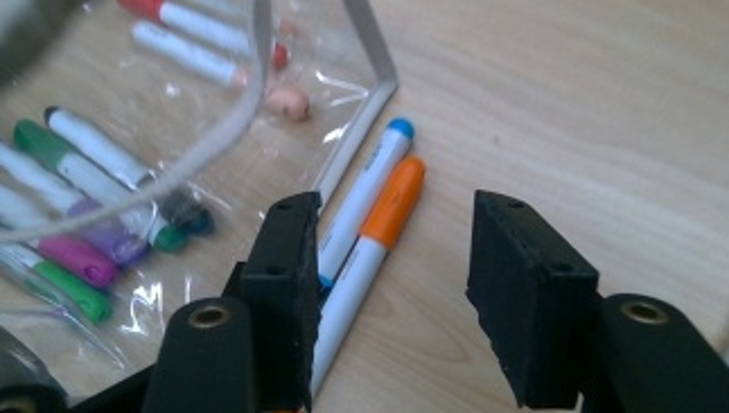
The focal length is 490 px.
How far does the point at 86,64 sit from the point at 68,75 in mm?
13

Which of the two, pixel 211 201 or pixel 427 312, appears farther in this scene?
pixel 211 201

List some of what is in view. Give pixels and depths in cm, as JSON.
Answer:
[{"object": "blue marker", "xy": [373, 179], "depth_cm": 23.8}, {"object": "orange marker", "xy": [380, 231], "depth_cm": 22.8}]

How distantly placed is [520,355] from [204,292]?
199mm

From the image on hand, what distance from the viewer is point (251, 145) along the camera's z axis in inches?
10.59

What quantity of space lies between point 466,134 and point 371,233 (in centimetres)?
7.5

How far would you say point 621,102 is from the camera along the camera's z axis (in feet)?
0.81

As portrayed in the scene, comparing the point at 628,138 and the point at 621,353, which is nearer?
the point at 621,353

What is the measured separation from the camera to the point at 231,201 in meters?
0.26

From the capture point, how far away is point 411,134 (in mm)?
248

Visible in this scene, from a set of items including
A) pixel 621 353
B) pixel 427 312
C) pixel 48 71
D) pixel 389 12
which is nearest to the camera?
pixel 621 353

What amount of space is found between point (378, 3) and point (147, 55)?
14.6 cm

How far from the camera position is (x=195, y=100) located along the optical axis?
284 mm

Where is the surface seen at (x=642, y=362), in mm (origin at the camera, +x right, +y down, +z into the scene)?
(34, 19, 60)

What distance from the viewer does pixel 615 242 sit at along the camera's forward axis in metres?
0.23

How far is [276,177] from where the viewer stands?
261 millimetres

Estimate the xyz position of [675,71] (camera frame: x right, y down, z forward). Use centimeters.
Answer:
(15.8, -6.9, 25.0)

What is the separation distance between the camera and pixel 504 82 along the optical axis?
0.857ft
